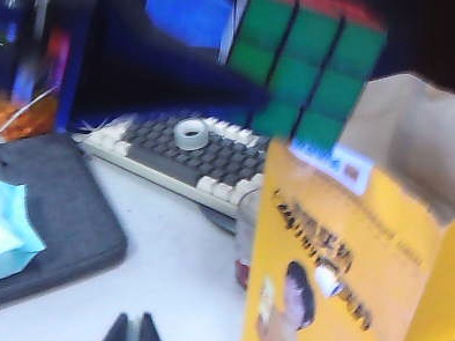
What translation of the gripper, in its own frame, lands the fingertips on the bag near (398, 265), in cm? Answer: 10.3 right, 9.7 down and 10.6 forward
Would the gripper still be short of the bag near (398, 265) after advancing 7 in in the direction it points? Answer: nope
